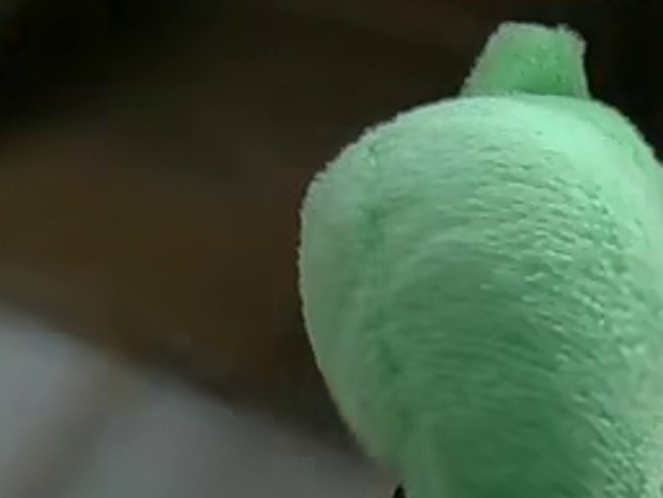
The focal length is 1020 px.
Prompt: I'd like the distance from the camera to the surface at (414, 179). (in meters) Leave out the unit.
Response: 0.072

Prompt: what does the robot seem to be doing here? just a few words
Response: probably handling a soft toy

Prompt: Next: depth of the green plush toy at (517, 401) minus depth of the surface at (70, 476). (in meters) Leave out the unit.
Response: -0.125

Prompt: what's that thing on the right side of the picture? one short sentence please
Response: it looks like a fuzzy, light green plush toy with a small nub on top.

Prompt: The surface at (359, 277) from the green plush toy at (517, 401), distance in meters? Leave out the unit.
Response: 0.015

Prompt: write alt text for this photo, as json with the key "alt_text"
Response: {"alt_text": "close-up of a fuzzy light green object, likely a plush toy, against a blurry dark brown and grey background"}

